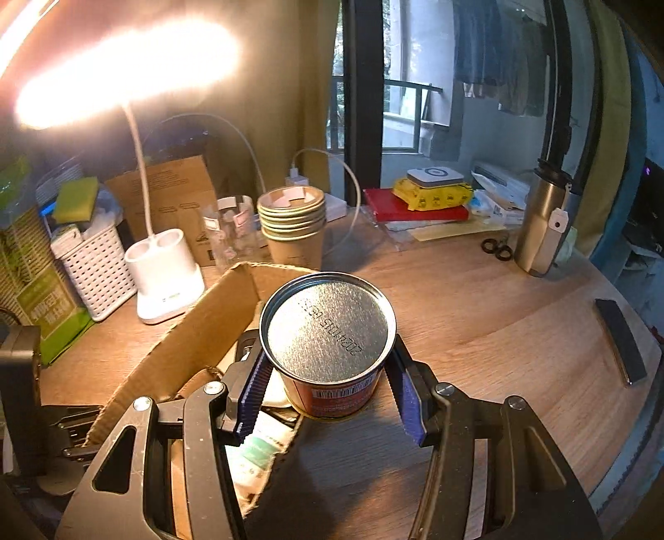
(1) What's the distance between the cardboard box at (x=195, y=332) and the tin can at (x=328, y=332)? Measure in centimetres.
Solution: 15.9 cm
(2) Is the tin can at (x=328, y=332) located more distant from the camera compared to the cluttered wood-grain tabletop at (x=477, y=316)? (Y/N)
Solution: N
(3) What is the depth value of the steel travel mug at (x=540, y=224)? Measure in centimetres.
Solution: 26.4 cm
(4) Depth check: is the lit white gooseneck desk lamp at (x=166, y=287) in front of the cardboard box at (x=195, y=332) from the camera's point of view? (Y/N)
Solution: N
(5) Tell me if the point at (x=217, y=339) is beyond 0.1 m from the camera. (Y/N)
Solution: Y
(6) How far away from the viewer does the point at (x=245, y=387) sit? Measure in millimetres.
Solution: 80 mm
